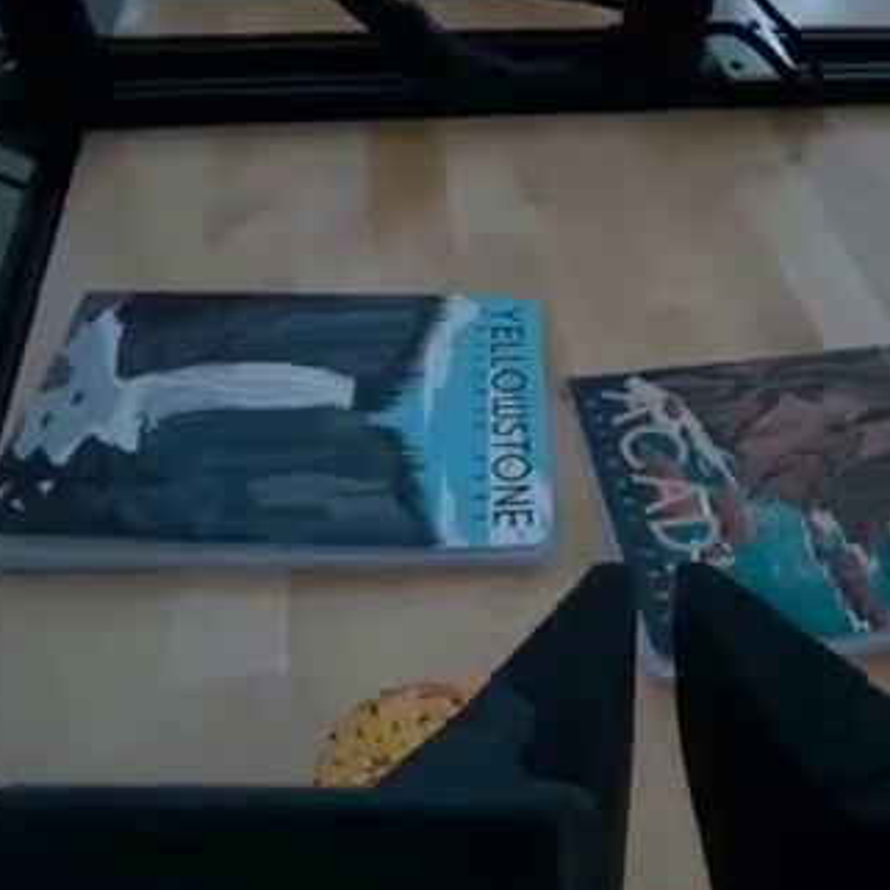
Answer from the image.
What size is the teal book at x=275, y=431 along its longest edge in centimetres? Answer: About 21.9 centimetres
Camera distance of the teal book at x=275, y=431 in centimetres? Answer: About 37.8 centimetres
